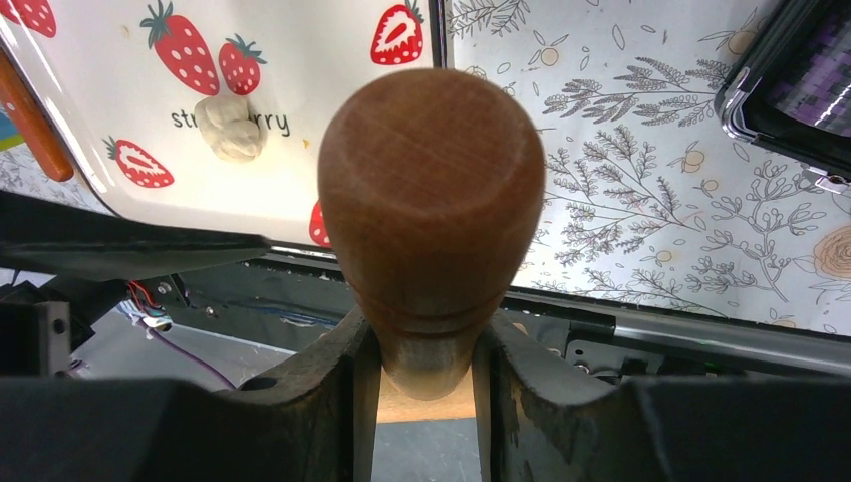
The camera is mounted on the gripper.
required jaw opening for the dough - 3.3cm
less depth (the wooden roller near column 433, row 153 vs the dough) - the wooden roller
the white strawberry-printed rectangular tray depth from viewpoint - 32.3cm
